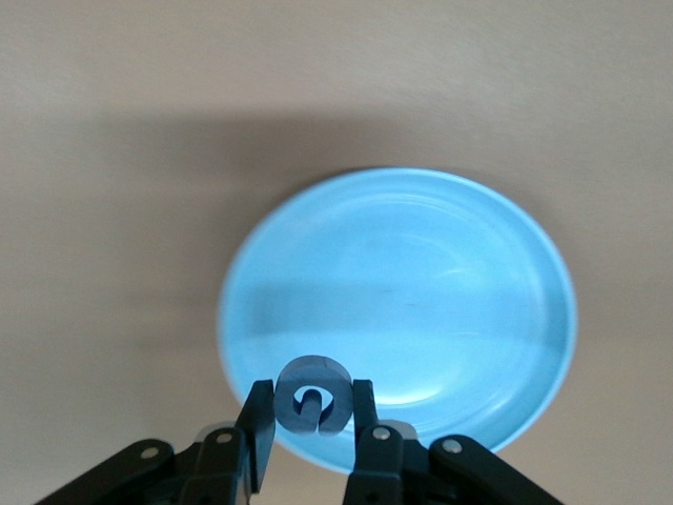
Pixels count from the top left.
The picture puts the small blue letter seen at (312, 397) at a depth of 146mm.
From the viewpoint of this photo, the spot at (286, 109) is 215mm away.
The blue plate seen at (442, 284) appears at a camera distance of 238mm.
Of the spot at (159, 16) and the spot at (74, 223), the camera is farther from the spot at (74, 223).
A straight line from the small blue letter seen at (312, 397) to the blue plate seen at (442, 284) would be 121mm long.
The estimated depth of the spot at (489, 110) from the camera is 211mm.
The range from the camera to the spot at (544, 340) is 233mm.
